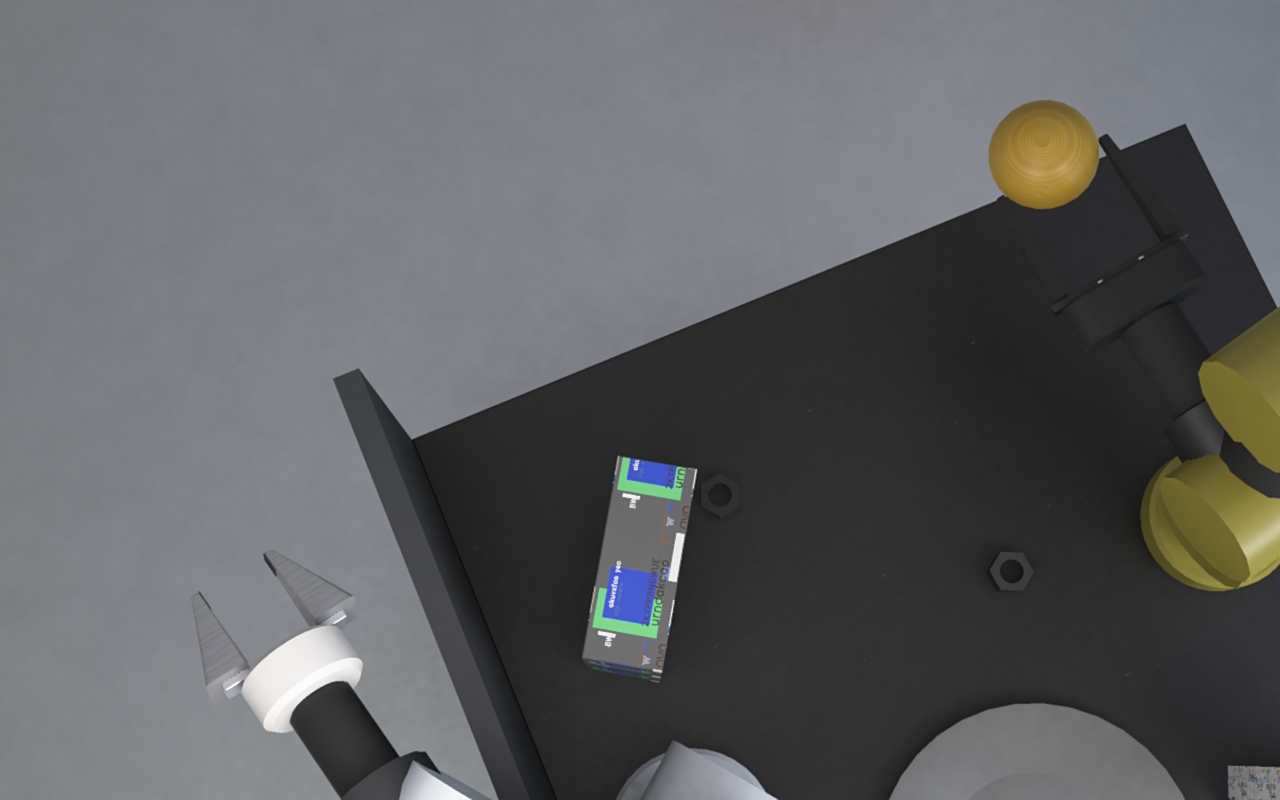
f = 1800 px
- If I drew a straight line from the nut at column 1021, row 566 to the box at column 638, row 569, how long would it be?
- 0.38m
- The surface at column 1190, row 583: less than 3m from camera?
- yes
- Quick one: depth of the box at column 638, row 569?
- 1.31m
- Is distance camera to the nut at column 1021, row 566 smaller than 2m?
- yes
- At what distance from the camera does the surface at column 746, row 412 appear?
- 1.55m
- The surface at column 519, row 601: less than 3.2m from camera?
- yes
